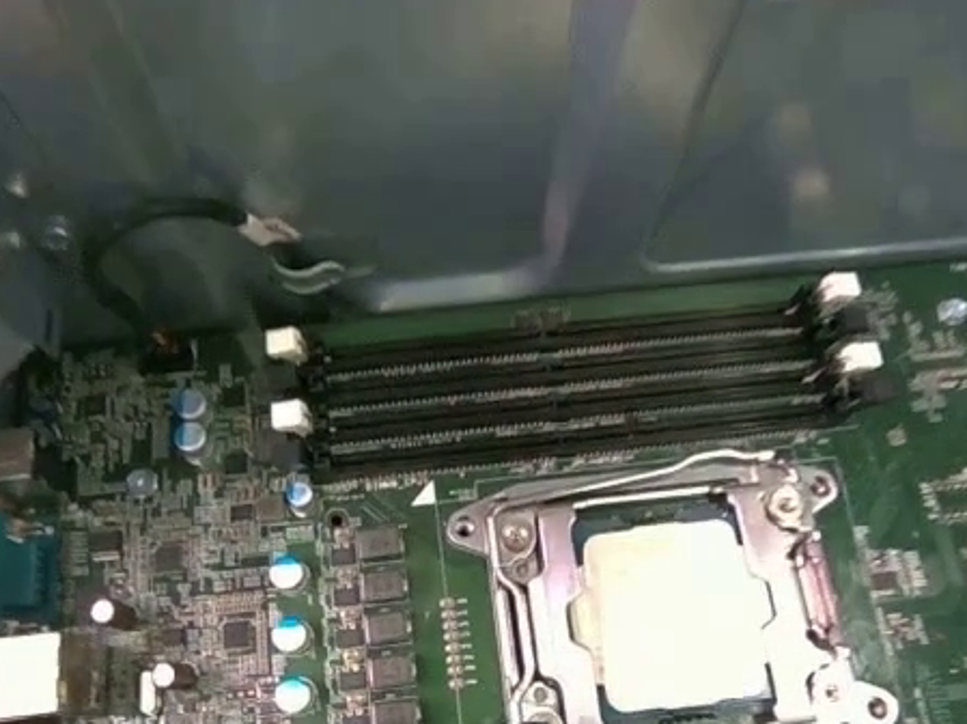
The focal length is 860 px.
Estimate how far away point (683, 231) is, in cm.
22.1
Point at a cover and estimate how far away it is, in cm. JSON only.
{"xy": [808, 597], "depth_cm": 20.9}
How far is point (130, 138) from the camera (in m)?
0.165
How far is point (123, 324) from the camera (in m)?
0.222
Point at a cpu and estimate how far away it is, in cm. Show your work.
Pixel: (673, 606)
Edge pixels: (574, 628), (768, 602)
Size in the image = sqrt((768 - 574)^2 + (628 - 602)^2) = 196 px
Real size: about 4.8 cm
Depth = focal length * real size / size in the image = 860 * 4.8 / 196 = 21.1 cm
